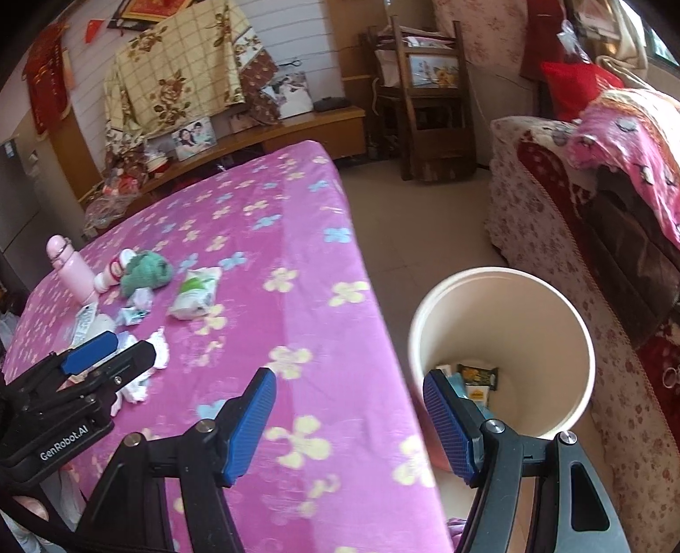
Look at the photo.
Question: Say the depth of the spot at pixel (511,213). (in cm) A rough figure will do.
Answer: 68

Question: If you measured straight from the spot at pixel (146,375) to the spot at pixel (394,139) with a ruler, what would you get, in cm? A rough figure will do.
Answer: 159

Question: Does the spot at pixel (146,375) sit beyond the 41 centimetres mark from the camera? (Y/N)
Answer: N

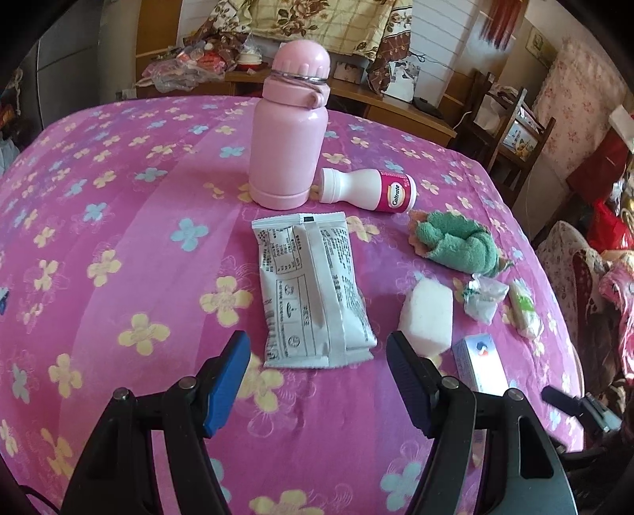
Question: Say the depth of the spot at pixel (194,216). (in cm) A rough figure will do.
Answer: 21

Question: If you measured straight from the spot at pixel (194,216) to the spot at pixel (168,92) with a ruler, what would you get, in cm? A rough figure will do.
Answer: 119

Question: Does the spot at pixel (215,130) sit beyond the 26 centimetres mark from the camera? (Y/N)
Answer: Y

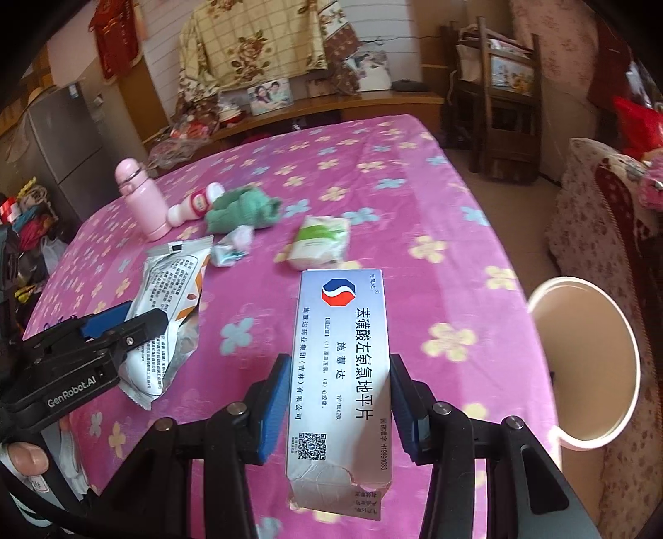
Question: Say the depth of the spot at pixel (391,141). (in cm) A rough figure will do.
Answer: 45

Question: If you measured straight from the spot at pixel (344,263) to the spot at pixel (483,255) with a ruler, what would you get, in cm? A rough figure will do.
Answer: 15

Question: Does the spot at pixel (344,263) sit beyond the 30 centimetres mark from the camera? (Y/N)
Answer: N

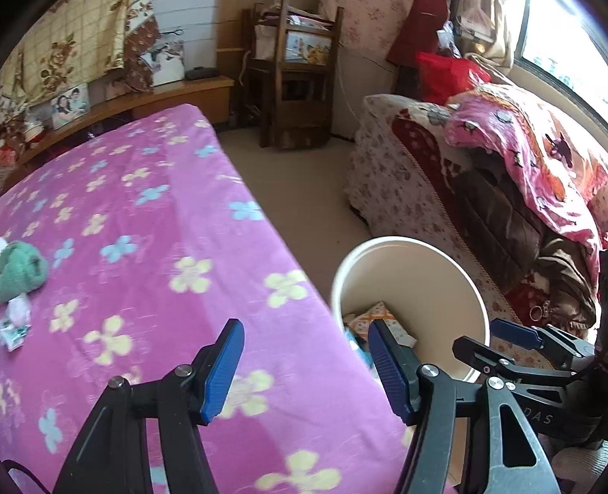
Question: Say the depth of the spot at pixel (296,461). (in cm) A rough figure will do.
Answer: 10

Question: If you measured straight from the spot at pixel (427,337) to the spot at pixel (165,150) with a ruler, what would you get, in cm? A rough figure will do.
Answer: 60

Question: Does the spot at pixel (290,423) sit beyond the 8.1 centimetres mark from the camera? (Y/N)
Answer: Y

